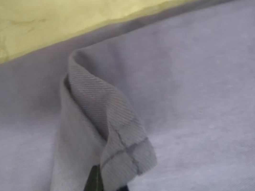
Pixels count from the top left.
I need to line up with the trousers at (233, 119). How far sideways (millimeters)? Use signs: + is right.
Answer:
89
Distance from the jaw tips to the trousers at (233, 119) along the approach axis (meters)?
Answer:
0.03
